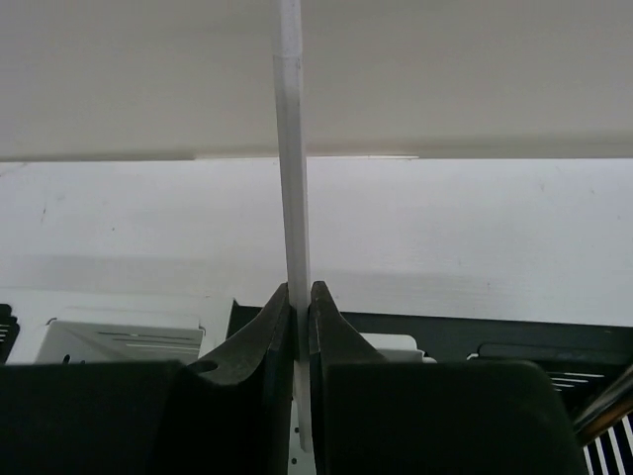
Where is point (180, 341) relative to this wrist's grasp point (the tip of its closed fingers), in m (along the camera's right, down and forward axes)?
(-0.058, 0.027, 0.029)

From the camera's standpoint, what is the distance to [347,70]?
12.07 inches

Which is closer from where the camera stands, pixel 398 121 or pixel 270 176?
pixel 398 121

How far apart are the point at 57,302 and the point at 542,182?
0.38m

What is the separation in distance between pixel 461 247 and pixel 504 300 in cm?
5.4

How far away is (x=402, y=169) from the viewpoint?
371 mm

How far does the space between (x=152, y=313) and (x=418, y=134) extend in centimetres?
28.6

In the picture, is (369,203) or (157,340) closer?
(157,340)

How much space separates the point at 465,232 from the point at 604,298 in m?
0.11

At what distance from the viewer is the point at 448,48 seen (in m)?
0.29

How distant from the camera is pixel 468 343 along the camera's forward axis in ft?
0.52

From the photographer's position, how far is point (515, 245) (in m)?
0.32

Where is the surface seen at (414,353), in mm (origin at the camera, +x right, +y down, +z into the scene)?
(39, 46, 159)

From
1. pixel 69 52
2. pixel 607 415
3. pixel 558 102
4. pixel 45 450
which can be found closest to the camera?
pixel 45 450

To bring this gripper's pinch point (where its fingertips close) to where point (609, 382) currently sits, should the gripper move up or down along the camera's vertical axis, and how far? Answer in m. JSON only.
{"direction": "down", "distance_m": 0.038}

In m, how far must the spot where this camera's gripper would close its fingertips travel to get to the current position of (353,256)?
0.18

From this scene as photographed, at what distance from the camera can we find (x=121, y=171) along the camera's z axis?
396 millimetres

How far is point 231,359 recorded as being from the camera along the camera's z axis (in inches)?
3.05

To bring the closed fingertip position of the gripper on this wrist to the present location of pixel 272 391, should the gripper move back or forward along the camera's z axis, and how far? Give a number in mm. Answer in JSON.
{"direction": "back", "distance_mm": 83}

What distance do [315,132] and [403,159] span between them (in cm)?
8.9

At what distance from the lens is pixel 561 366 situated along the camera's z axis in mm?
157

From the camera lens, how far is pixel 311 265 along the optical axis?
0.33 m

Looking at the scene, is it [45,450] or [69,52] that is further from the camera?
[69,52]

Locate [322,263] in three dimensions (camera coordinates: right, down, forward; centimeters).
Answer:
(0.4, 2.0, 32.8)

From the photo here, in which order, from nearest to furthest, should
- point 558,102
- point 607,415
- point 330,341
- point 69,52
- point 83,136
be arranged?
point 330,341 → point 607,415 → point 69,52 → point 558,102 → point 83,136

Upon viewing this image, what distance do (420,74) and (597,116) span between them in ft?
0.55

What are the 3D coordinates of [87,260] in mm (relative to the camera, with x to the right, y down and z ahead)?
(-206, 18, 346)
